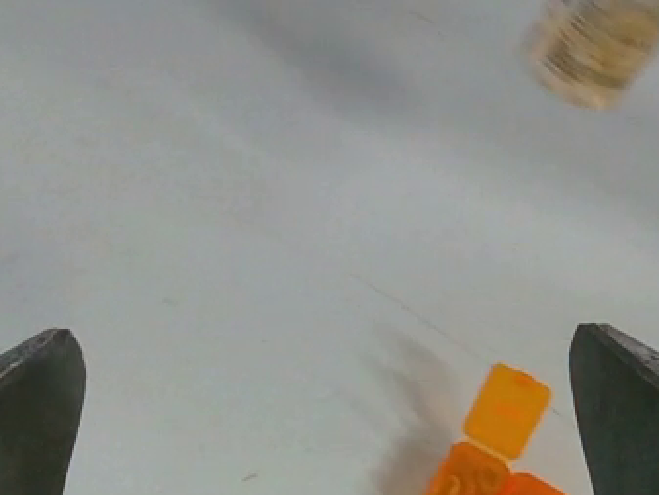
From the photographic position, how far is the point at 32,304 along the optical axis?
1.449 feet

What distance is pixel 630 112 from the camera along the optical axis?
52.6cm

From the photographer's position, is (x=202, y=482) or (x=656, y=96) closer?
(x=202, y=482)

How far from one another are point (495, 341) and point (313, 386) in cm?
9.7

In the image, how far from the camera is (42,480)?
0.129 m

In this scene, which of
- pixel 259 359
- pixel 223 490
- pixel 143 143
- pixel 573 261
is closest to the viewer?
pixel 223 490

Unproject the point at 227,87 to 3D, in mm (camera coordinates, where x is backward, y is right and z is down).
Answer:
(-535, -65, -102)

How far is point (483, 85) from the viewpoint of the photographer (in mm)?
538

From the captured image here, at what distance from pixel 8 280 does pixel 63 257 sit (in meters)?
0.031

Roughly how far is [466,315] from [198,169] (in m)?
0.178

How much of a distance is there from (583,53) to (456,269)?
0.494ft

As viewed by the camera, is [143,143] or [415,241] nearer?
[415,241]

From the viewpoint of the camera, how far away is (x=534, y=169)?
499 mm

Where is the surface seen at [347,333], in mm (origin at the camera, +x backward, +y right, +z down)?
(-435, 9, 44)

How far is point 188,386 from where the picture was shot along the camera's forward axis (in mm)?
416

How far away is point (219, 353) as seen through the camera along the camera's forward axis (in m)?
0.427

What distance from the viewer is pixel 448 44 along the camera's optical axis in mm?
561

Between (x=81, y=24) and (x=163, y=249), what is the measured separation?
20.2 cm

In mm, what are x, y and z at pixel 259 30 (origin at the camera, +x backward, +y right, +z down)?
(-566, -47, -146)

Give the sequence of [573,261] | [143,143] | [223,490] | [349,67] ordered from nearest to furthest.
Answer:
[223,490] < [573,261] < [143,143] < [349,67]

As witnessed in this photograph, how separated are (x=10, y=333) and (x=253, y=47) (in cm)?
24.4

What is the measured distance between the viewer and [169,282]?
450mm

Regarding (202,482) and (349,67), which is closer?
(202,482)
